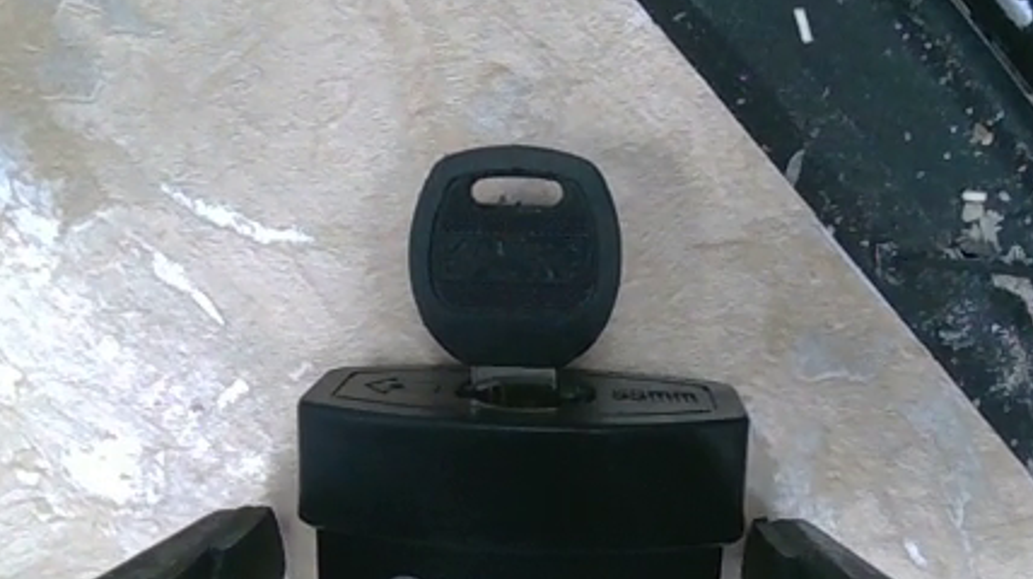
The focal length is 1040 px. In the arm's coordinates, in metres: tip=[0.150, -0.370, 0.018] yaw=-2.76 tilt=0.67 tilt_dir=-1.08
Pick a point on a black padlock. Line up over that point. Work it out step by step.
Black padlock: pixel (517, 493)
Where the gripper would land: (512, 543)
Error right in the picture ≈ 0.003 m
Error up in the picture ≈ 0.013 m
Picture right, in the arm's axes = (cos(yaw), sin(yaw)) = (cos(-2.76), sin(-2.76)) = (-0.928, -0.372)
Picture up, in the arm's axes = (-sin(yaw), cos(yaw)) = (0.372, -0.928)
Move = error right × picture right + error up × picture up = 0.003 × (-0.928, -0.372) + 0.013 × (0.372, -0.928) = (0.002, -0.013) m
New position = tip + move = (0.150, -0.370) + (0.002, -0.013) = (0.152, -0.383) m
Distance to move = √(0.002² + (-0.013)²) = 0.013 m
Already lined up (within 0.02 m)? 0.013 < 0.02, so yes
